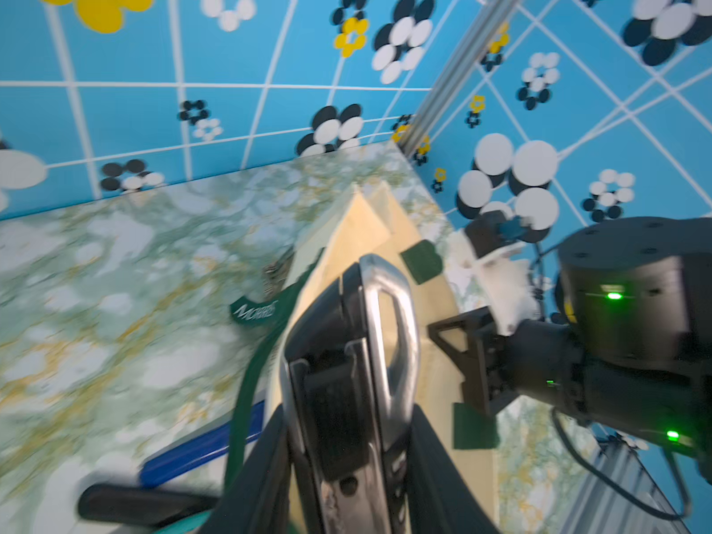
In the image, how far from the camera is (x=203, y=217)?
1.450 feet

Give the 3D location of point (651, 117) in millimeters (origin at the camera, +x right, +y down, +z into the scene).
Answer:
(426, -203, 441)

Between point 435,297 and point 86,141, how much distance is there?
0.43m

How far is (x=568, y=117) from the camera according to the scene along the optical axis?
0.51 m

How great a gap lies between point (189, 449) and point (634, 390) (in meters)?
0.39

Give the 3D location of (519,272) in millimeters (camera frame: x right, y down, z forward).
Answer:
(138, 3, 261)

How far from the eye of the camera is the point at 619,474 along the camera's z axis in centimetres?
57.5

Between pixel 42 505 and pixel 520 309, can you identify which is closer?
pixel 520 309

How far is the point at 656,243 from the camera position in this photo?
0.16 metres

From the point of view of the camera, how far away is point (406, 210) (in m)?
0.63

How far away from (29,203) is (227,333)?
0.922 feet

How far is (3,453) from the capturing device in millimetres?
275

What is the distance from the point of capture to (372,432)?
0.237 ft

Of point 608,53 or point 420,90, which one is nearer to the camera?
point 608,53

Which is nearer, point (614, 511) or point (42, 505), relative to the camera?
point (42, 505)

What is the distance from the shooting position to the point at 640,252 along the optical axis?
15.8 centimetres

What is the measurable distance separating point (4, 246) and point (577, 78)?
0.82 meters

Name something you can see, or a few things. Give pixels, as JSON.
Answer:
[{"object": "art knife", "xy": [355, 370]}]
